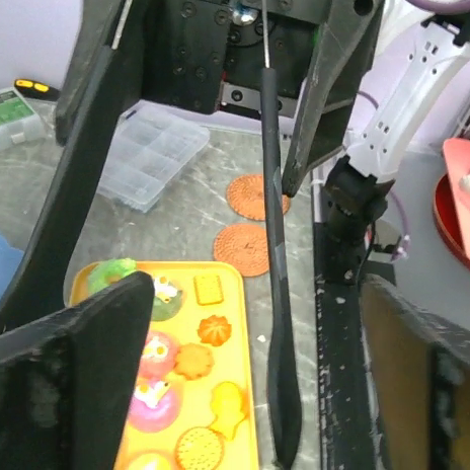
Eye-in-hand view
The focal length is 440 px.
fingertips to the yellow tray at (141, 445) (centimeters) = 40
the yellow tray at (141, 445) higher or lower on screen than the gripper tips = lower
